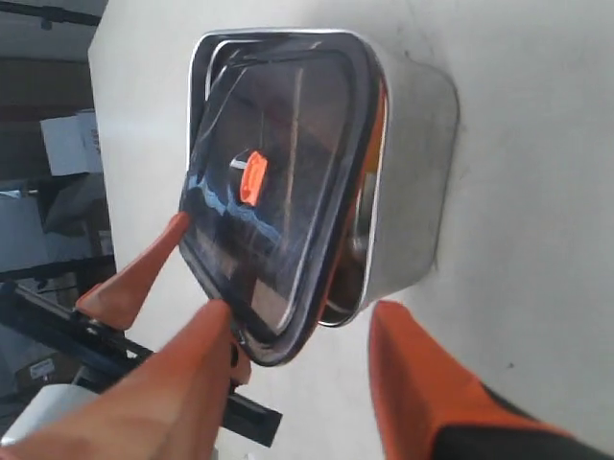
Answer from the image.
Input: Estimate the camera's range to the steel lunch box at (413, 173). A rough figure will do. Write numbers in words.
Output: twenty-three centimetres
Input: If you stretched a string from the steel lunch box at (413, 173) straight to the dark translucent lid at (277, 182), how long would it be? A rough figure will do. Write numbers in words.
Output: seven centimetres
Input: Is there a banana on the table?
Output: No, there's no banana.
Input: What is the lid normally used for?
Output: It is used to cover and close the container.
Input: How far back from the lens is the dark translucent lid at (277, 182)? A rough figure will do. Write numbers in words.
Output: twenty-three centimetres
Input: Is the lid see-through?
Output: Yes, the dark lid is partly see-through.
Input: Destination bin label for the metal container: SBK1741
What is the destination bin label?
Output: It's SBK1741.
